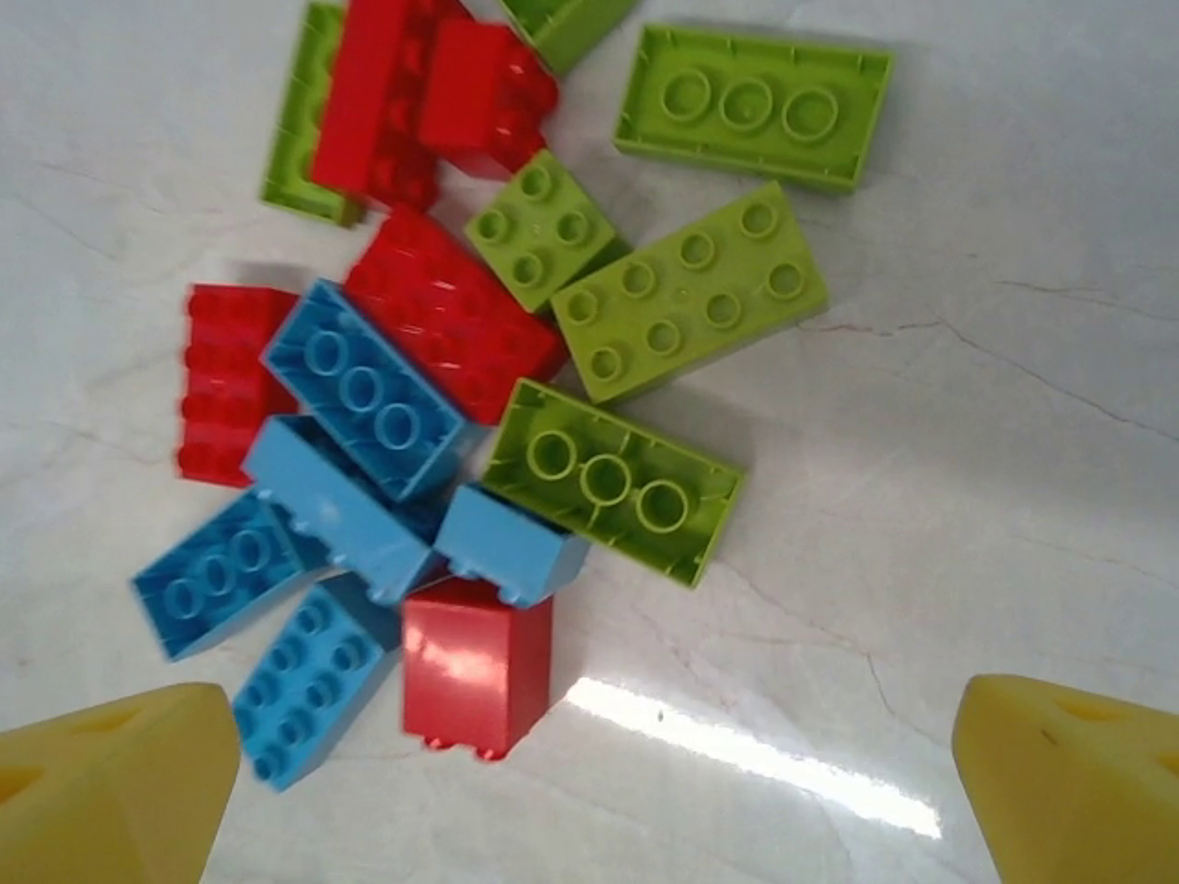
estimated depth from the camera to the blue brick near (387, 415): 20.5 centimeters.
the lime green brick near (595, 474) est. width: 3.2 centimeters.
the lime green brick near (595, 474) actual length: 6.3 centimeters.
